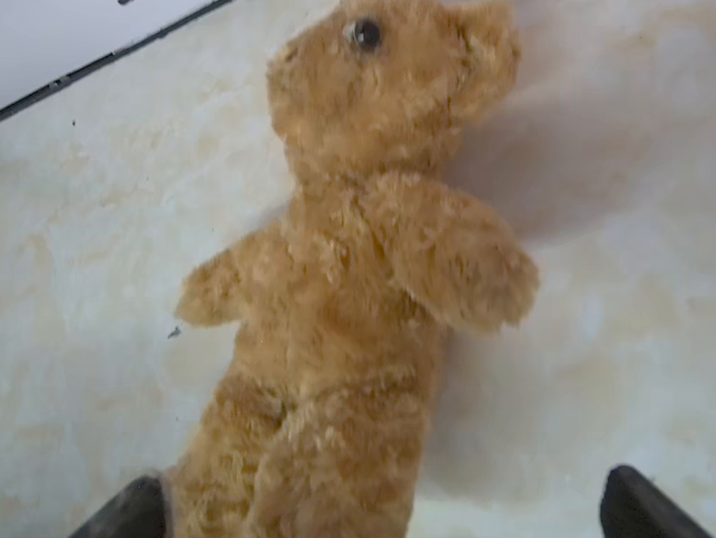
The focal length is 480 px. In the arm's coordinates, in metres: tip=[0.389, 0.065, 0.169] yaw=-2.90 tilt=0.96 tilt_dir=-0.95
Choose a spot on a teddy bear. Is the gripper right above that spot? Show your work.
Teddy bear: at (385, 261)
Where the gripper would land: (536, 460)
Gap right in the picture ≈ -0.041 m
Gap up in the picture ≈ 0.078 m
Picture right, in the arm's axes = (cos(yaw), sin(yaw)) = (cos(-2.90), sin(-2.90)) = (-0.971, -0.239)
Picture up, in the arm's axes = (-sin(yaw), cos(yaw)) = (0.239, -0.971)
Move = gap right × picture right + gap up × picture up = -0.041 × (-0.971, -0.239) + 0.078 × (0.239, -0.971) = (0.058, -0.066) m
Goal = tip + move = (0.389, 0.065) + (0.058, -0.066) = (0.447, -0.001) m
Length of the move = √(0.058² + (-0.066)²) = 0.088 m
Lined up (within 0.02 m)? 0.088 ≥ 0.02, so no
